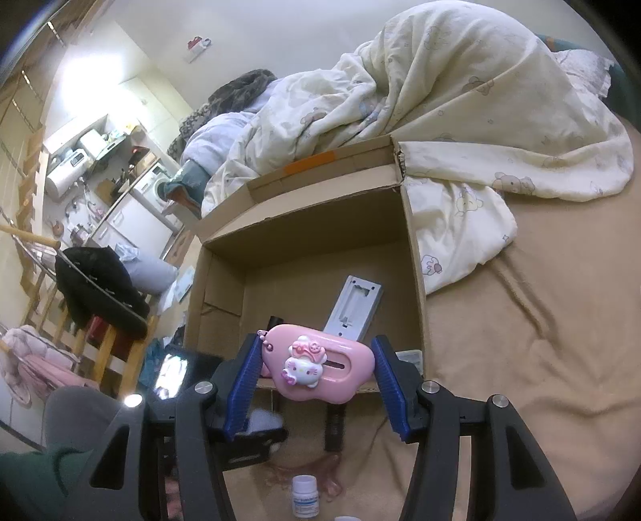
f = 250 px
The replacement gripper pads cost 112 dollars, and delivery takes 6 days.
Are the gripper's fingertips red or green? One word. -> Blue
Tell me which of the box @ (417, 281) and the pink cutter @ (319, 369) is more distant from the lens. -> box
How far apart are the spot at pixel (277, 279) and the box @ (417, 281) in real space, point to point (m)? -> 0.242
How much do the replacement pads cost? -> The replacement pads cost 112 dollars.
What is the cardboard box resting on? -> A bed with a tan sheet
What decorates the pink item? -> A white cartoon character
